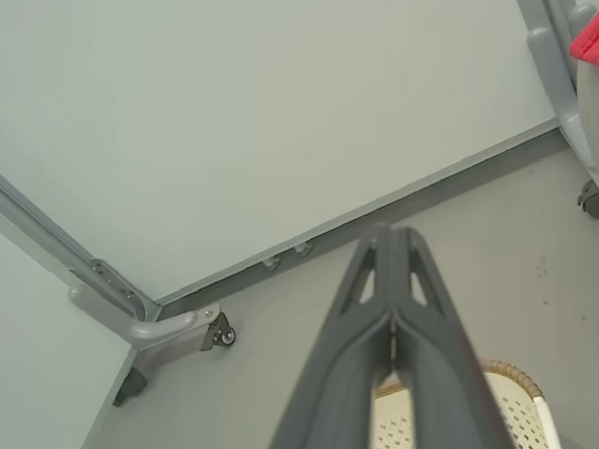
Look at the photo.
the spot at (240, 146) depth value:
897 millimetres.
farther object (the spot at (361, 150) | the spot at (556, 96)):
The spot at (361, 150).
range the spot at (514, 178) to the spot at (240, 146):
490 millimetres.
farther from viewpoint the spot at (170, 42) vs the spot at (148, 255):
The spot at (148, 255).
the spot at (514, 178) range from camera:
841 millimetres.
spatial distance the spot at (98, 107) to the spot at (361, 150):
453 millimetres.
